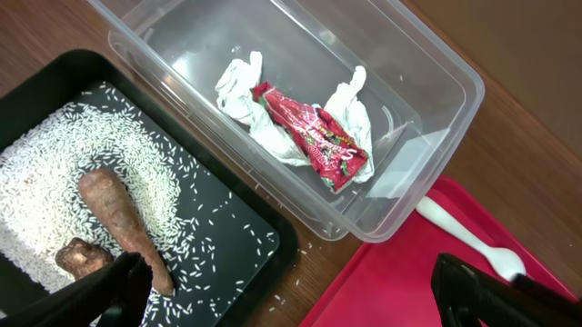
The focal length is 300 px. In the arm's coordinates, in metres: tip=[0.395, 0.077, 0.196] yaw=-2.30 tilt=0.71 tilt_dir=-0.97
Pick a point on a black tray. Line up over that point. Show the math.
Black tray: at (255, 237)
Spot straight below the gripper: (247, 246)
Error right in the image ~ 0.008 m
Error up in the image ~ 0.009 m
Image right, in the arm's axes = (cos(yaw), sin(yaw)) = (cos(-2.30), sin(-2.30)) = (-0.666, -0.746)
Image up, in the arm's axes = (-sin(yaw), cos(yaw)) = (0.746, -0.666)
Move = error right * image right + error up * image up = 0.008 * (-0.666, -0.746) + 0.009 * (0.746, -0.666) = (0.001, -0.012) m
Goal = tip + move = (0.395, 0.077) + (0.001, -0.012) = (0.396, 0.065) m
Length of the move = sqrt(0.001**2 + (-0.012)**2) = 0.012 m
Lined up before moving (within 0.02 m)? 0.012 < 0.02, so yes
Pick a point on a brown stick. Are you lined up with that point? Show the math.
Brown stick: at (119, 218)
Spot straight below the gripper: (247, 246)
Error right in the image ~ -0.111 m
Error up in the image ~ 0.023 m
Image right, in the arm's axes = (cos(yaw), sin(yaw)) = (cos(-2.30), sin(-2.30)) = (-0.666, -0.746)
Image up, in the arm's axes = (-sin(yaw), cos(yaw)) = (0.746, -0.666)
Move = error right * image right + error up * image up = -0.111 * (-0.666, -0.746) + 0.023 * (0.746, -0.666) = (0.091, 0.067) m
Goal = tip + move = (0.395, 0.077) + (0.091, 0.067) = (0.486, 0.144) m
Length of the move = sqrt(0.091**2 + 0.067**2) = 0.113 m
Lined up (within 0.02 m)? 0.113 >= 0.02, so no
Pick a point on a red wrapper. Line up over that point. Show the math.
Red wrapper: at (314, 136)
Spot straight below the gripper: (247, 246)
Error right in the image ~ 0.061 m
Error up in the image ~ 0.108 m
Image right, in the arm's axes = (cos(yaw), sin(yaw)) = (cos(-2.30), sin(-2.30)) = (-0.666, -0.746)
Image up, in the arm's axes = (-sin(yaw), cos(yaw)) = (0.746, -0.666)
Move = error right * image right + error up * image up = 0.061 * (-0.666, -0.746) + 0.108 * (0.746, -0.666) = (0.040, -0.117) m
Goal = tip + move = (0.395, 0.077) + (0.040, -0.117) = (0.435, -0.040) m
Length of the move = sqrt(0.040**2 + (-0.117)**2) = 0.124 m
Lined up before moving (within 0.02 m)? 0.124 >= 0.02, so no
